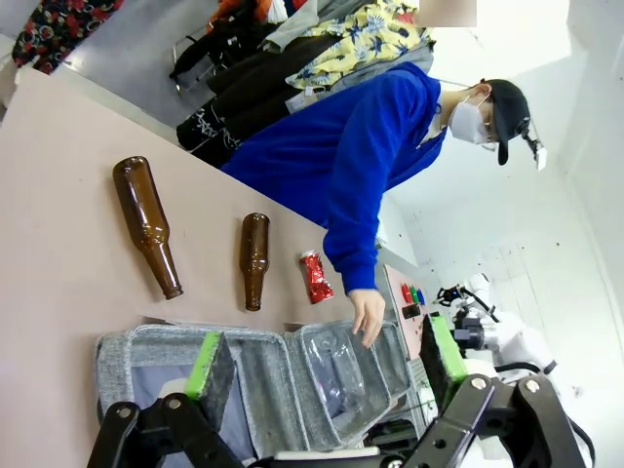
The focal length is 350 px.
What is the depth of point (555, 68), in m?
1.73
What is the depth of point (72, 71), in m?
1.24
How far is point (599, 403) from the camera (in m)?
2.23
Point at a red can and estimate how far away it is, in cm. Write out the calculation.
Position in the image: (315, 277)
Edge pixels: (306, 251), (323, 300)
Span in the image = √((323 - 306)² + (300 - 251)²) = 52 px
Real span ≈ 12.4 cm
Distance = focal length · real span / span in the image = 350 · 12.4 / 52 = 83.5 cm
